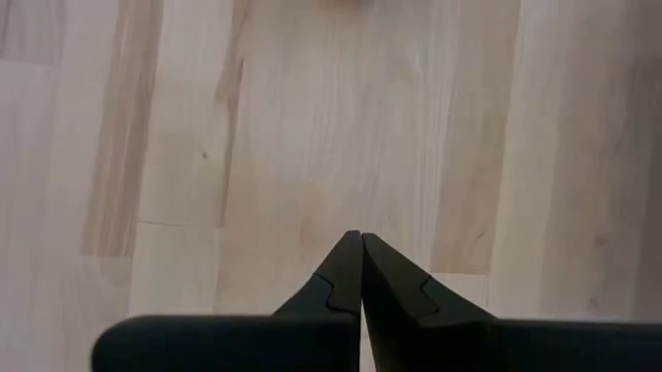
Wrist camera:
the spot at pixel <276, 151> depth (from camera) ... 21 cm
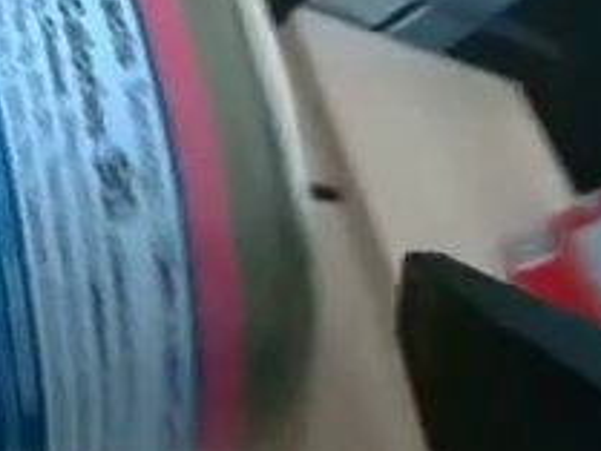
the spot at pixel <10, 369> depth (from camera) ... 9 cm
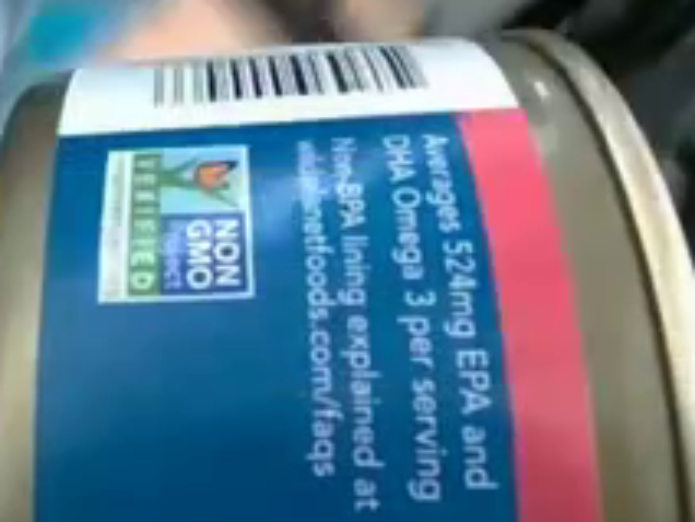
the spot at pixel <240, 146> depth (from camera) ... 8 cm
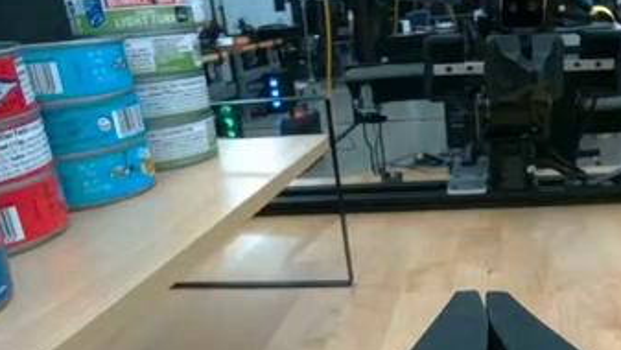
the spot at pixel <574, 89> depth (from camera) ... 56 cm
